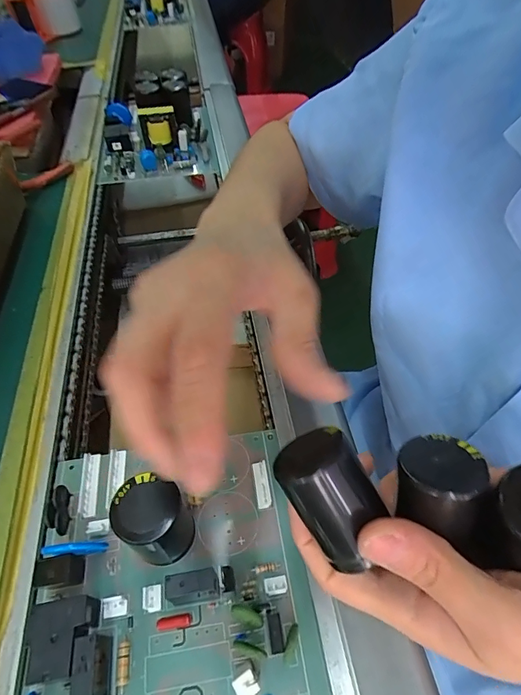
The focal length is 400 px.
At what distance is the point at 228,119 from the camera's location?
2.206 ft

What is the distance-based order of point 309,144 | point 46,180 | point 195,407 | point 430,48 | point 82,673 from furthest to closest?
point 46,180, point 309,144, point 430,48, point 82,673, point 195,407

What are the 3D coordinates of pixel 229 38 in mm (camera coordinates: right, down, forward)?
(-169, -1688, 2202)

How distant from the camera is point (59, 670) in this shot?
0.595ft

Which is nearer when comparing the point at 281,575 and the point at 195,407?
the point at 195,407

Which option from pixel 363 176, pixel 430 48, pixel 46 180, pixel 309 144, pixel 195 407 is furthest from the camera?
pixel 46 180

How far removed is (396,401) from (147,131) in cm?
44.2

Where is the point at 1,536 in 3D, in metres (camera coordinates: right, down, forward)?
(-0.143, 0.104, 0.222)

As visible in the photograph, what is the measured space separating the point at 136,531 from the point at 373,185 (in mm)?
254

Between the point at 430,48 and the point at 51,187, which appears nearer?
the point at 430,48

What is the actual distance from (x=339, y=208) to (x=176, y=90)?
347 millimetres

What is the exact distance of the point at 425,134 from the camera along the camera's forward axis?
216 millimetres

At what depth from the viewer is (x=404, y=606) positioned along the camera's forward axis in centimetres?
16.3

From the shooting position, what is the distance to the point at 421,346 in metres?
0.237

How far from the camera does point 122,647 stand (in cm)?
19.9

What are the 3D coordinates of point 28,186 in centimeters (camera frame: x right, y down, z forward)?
(-25.6, -17.7, 44.4)

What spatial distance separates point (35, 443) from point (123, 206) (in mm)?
443

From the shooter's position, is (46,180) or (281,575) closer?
(281,575)

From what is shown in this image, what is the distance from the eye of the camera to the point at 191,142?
1.751ft

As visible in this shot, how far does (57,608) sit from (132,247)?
42.8cm

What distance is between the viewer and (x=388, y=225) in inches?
9.29

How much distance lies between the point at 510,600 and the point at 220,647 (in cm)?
13.8

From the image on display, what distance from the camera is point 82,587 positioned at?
0.717 feet
